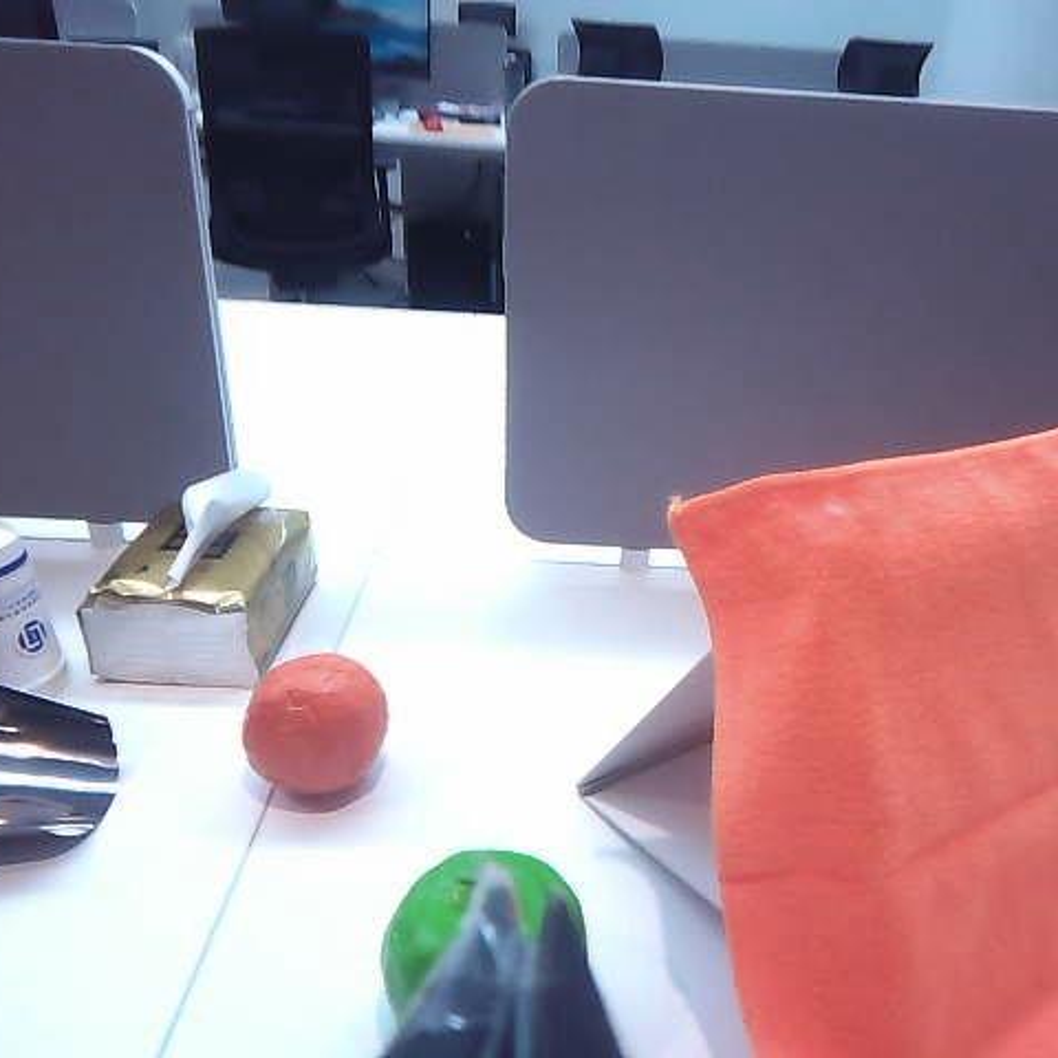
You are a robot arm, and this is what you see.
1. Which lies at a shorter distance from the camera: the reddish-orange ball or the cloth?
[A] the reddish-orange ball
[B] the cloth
B
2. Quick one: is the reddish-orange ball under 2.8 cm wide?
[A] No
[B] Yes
A
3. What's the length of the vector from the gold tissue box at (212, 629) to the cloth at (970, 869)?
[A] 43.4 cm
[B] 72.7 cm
A
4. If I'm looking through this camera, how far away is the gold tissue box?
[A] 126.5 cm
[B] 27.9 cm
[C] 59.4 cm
C
